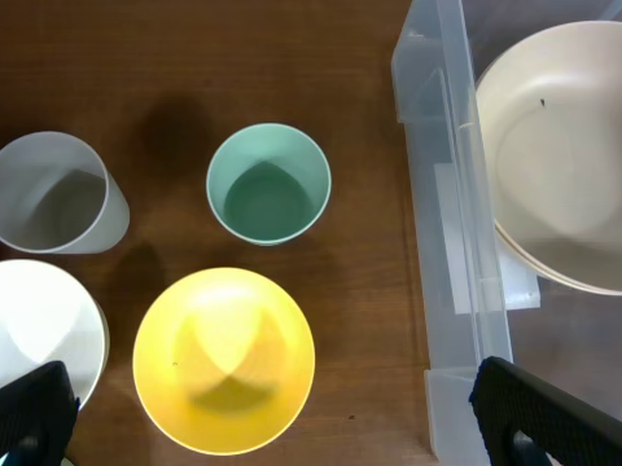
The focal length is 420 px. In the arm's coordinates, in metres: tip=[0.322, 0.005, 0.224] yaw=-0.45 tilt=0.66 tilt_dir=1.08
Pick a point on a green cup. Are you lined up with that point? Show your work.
Green cup: at (270, 176)
Going straight down, the gripper lands at: (267, 338)
Error right in the image ≈ 0.001 m
Error up in the image ≈ 0.127 m
Image right, in the arm's axes = (cos(yaw), sin(yaw)) = (cos(-0.45), sin(-0.45)) = (0.900, -0.435)
Image up, in the arm's axes = (-sin(yaw), cos(yaw)) = (0.435, 0.900)
Move = error right · image right + error up · image up = 0.001 · (0.900, -0.435) + 0.127 · (0.435, 0.900) = (0.056, 0.114) m
Goal = tip + move = (0.322, 0.005) + (0.056, 0.114) = (0.378, 0.119) m
Distance to move = √(0.056² + 0.114²) = 0.127 m
Lined up (within 0.02 m)? 0.127 ≥ 0.02, so no
